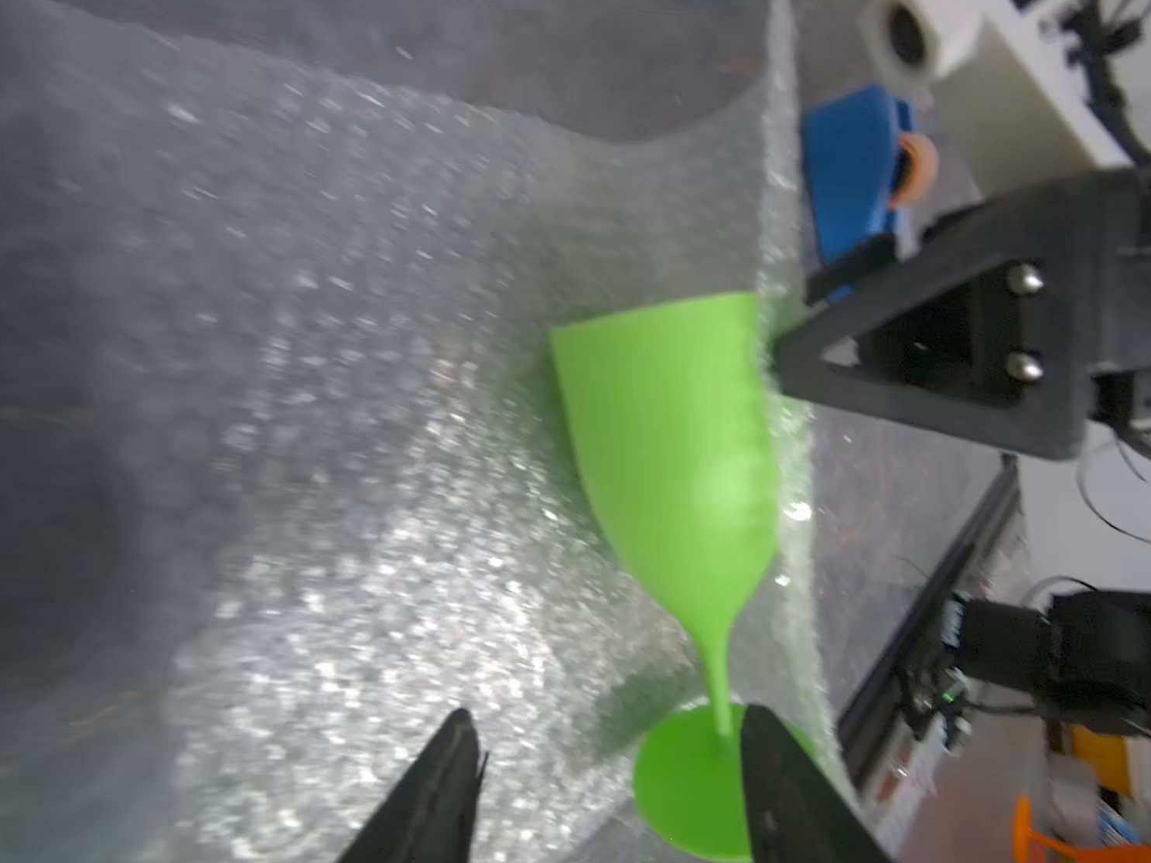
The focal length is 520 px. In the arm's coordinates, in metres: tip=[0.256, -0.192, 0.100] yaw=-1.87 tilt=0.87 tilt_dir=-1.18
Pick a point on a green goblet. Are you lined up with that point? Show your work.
Green goblet: pixel (657, 370)
Spot straight below the gripper: (413, 609)
Gap right in the image ≈ 0.047 m
Gap up in the image ≈ 0.069 m
Image right, in the arm's axes = (cos(yaw), sin(yaw)) = (cos(-1.87), sin(-1.87)) = (-0.295, -0.956)
Image up, in the arm's axes = (-sin(yaw), cos(yaw)) = (0.956, -0.295)
Move = gap right × image right + gap up × image up = 0.047 × (-0.295, -0.956) + 0.069 × (0.956, -0.295) = (0.052, -0.065) m
Goal = tip + move = (0.256, -0.192) + (0.052, -0.065) = (0.308, -0.257) m
Length of the move = √(0.052² + (-0.065)²) = 0.083 m
Lined up (within 0.02 m)? 0.083 ≥ 0.02, so no
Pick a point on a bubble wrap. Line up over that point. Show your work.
Bubble wrap: pixel (347, 241)
Spot straight below the gripper: (413, 609)
Gap right in the image ≈ -0.021 m
Gap up in the image ≈ 0.105 m
Image right, in the arm's axes = (cos(yaw), sin(yaw)) = (cos(-1.87), sin(-1.87)) = (-0.295, -0.956)
Image up, in the arm's axes = (-sin(yaw), cos(yaw)) = (0.956, -0.295)
Move = gap right × image right + gap up × image up = -0.021 × (-0.295, -0.956) + 0.105 × (0.956, -0.295) = (0.107, -0.011) m
Goal = tip + move = (0.256, -0.192) + (0.107, -0.011) = (0.363, -0.203) m
Length of the move = √(0.107² + (-0.011)²) = 0.108 m
Lined up before moving (within 0.02 m)? 0.108 ≥ 0.02, so no
